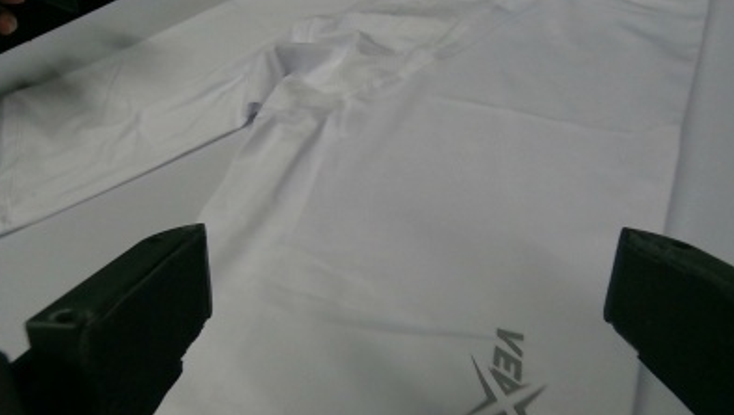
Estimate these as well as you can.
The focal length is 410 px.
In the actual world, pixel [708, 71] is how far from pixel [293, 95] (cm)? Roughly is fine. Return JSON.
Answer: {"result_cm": 24}
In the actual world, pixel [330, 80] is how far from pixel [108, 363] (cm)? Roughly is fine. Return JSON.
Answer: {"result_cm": 24}
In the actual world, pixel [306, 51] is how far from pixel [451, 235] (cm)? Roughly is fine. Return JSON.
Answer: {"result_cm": 19}
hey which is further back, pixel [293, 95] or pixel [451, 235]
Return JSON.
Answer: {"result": "pixel [293, 95]"}
